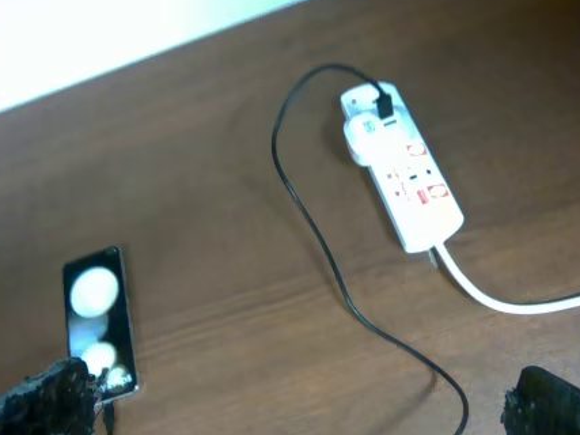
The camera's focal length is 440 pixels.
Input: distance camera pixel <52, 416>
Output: 0.081 metres
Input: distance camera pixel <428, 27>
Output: 0.586 metres
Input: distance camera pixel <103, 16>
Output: 0.589 metres
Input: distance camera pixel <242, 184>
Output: 0.530 metres
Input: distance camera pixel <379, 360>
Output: 0.416 metres
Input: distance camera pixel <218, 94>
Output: 0.600 metres
